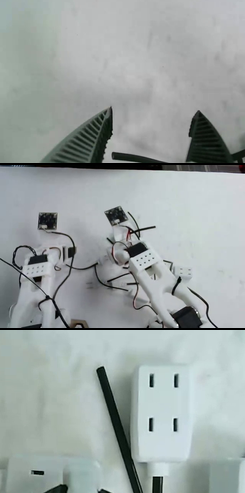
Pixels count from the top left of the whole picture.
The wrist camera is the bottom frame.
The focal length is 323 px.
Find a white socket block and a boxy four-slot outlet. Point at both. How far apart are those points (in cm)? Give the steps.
White socket block: pixel (28, 479), depth ~ 18.7 cm
Boxy four-slot outlet: pixel (162, 412), depth ~ 16.1 cm
Offset across the image ~ 7.9 cm
Depth offset = 18.7 - 16.1 = 2.6 cm
Straight-line distance = sqrt(offset across the image**2 + depth offset**2) = sqrt(7.9**2 + 2.6**2) = 8.3 cm
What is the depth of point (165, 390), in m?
0.161
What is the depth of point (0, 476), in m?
0.189
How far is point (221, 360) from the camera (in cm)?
18.1
